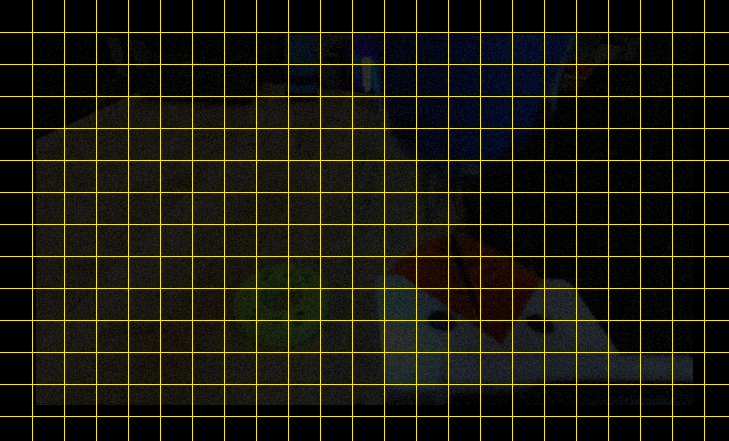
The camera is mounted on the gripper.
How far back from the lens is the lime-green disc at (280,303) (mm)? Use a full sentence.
The lime-green disc at (280,303) appears at a camera distance of 355 millimeters.
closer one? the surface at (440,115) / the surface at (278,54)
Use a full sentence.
Depth-wise, of the surface at (440,115) and the surface at (278,54), the nearer is the surface at (440,115).
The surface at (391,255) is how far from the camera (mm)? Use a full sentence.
The surface at (391,255) lies at roughly 431 millimeters from the camera.
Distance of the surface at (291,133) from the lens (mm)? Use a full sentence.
The range from the camera to the surface at (291,133) is 703 millimeters.
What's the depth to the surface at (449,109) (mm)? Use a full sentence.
Seen from the camera, the surface at (449,109) lies at a depth of 87 millimeters.
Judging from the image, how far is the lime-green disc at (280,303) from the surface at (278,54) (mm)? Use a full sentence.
A string stretched from the lime-green disc at (280,303) to the surface at (278,54) would measure 1688 millimeters.
